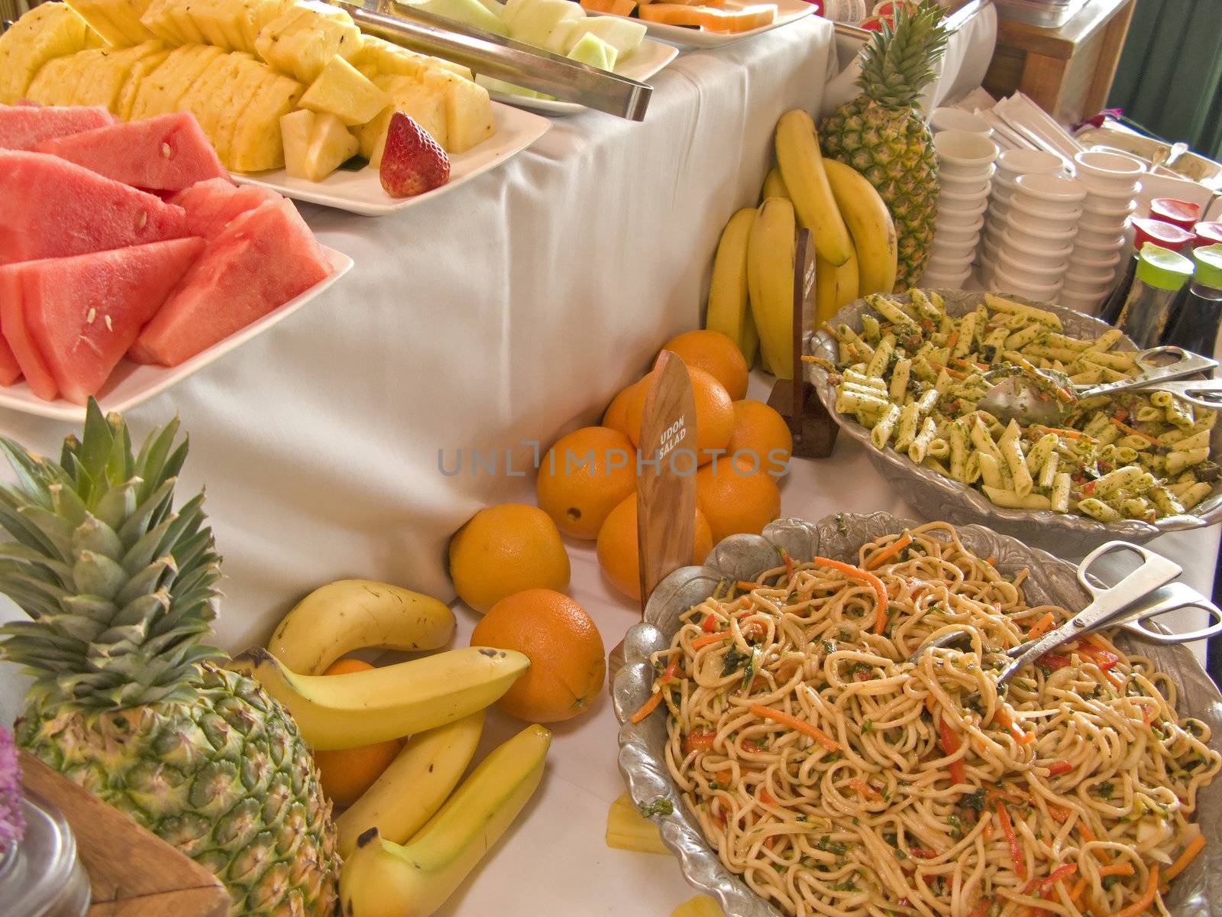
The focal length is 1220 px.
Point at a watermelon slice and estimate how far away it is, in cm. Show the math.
Location: (236, 283)
Opposite edges: (138, 361), (307, 226)
Span in pixels = sqrt((307 - 138)**2 + (361 - 226)**2) = 216 px
Physical span ~ 10.2 cm
Distance from the camera = focal length * physical span / span in pixels = 1220 * 10.2 / 216 = 57.6 cm
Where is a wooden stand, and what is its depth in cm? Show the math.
Location: (800, 385)
Opposite edges: (800, 231), (806, 456)
Span in pixels = sqrt((806 - 800)**2 + (456 - 231)**2) = 225 px
Physical span ~ 17.2 cm
Distance from the camera = focal length * physical span / span in pixels = 1220 * 17.2 / 225 = 93.3 cm
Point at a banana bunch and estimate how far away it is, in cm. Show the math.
Location: (771, 247)
Opposite edges: (745, 354), (842, 164)
Span in pixels = sqrt((842 - 745)**2 + (354 - 164)**2) = 213 px
Physical span ~ 18.0 cm
Distance from the camera = focal length * physical span / span in pixels = 1220 * 18.0 / 213 = 103.1 cm
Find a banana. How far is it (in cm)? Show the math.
Location: (385, 694)
Opposite edges: (229, 666), (525, 672)
Span in pixels = sqrt((525 - 229)**2 + (672 - 666)**2) = 296 px
Physical span ~ 15.5 cm
Distance from the camera = focal length * physical span / span in pixels = 1220 * 15.5 / 296 = 63.9 cm
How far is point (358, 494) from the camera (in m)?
0.697
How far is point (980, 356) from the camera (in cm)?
96.8
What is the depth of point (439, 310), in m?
0.725
